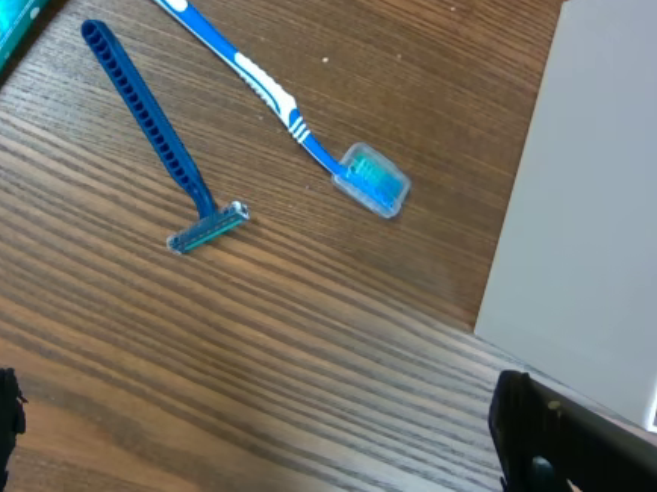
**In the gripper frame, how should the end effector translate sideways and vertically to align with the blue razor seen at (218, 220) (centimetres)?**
Move the gripper 1.8 centimetres left and 2.9 centimetres down.

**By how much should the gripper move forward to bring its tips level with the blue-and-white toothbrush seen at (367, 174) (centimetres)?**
It's 15.5 centimetres.

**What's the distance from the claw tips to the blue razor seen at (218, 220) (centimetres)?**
I'd put it at 14.0 centimetres.

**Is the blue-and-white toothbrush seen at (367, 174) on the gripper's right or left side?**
Right.

